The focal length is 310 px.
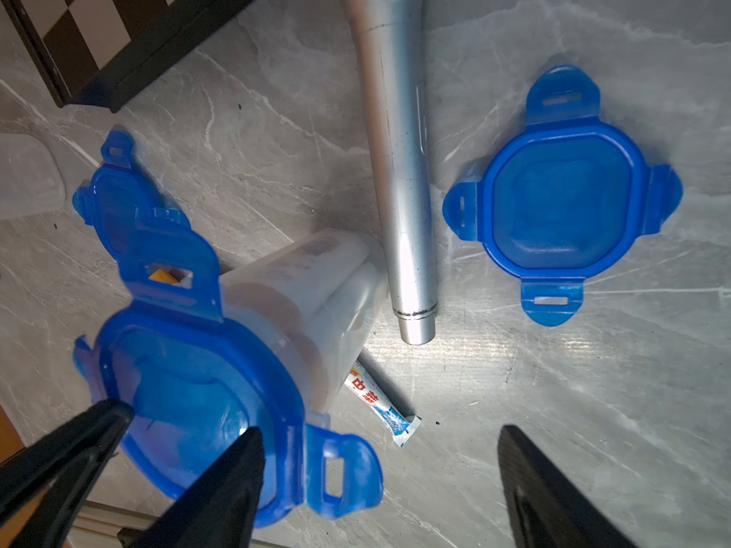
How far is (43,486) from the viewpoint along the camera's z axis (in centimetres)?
9.2

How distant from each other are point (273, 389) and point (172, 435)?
0.170 ft

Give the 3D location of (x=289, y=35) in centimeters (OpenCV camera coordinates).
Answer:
(-4.8, -14.3, 19.7)

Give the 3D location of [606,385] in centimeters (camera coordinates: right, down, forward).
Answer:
(16.4, 7.1, 20.2)

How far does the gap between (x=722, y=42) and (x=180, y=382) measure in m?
0.27

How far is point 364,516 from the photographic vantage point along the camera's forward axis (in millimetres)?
328

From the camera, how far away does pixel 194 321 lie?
0.09 meters

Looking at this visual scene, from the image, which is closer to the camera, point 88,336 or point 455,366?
point 455,366

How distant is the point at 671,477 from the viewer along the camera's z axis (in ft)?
0.68

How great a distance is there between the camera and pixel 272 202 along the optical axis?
0.790 feet

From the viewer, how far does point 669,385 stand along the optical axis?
7.42 inches

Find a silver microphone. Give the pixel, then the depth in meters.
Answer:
(399,166), 0.169 meters

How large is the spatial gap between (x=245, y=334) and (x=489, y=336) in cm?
17.8

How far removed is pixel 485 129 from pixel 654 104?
82 mm

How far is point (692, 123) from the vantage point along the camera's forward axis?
145mm

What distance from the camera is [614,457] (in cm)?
21.6

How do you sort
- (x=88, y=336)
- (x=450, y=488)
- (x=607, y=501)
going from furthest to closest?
(x=88, y=336) → (x=450, y=488) → (x=607, y=501)

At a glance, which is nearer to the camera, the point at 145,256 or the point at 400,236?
the point at 145,256
